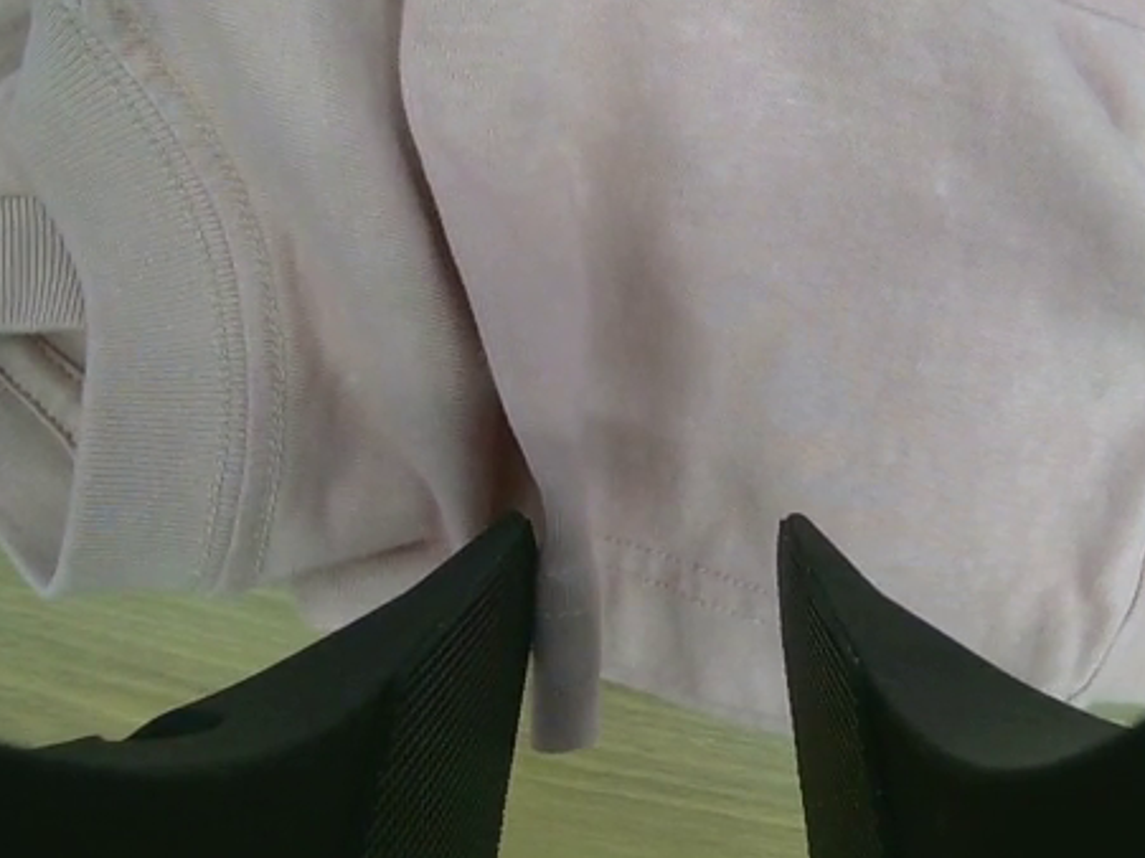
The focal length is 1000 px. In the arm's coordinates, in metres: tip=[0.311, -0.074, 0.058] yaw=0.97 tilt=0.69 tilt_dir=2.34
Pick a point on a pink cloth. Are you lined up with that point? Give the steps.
Pink cloth: pixel (709, 303)
Going straight down, the gripper lands at: (631, 466)
Gap right in the picture ≈ 0.013 m
Gap up in the picture ≈ 0.031 m
Picture right, in the arm's axes = (cos(yaw), sin(yaw)) = (cos(0.97), sin(0.97)) = (0.565, 0.825)
Picture up, in the arm's axes = (-sin(yaw), cos(yaw)) = (-0.825, 0.565)
Move = gap right · picture right + gap up · picture up = 0.013 · (0.565, 0.825) + 0.031 · (-0.825, 0.565) = (-0.018, 0.028) m
New position = tip + move = (0.311, -0.074) + (-0.018, 0.028) = (0.293, -0.046) m
Distance to move = √((-0.018)² + 0.028²) = 0.033 m
Lined up (within 0.02 m)? 0.033 ≥ 0.02, so no
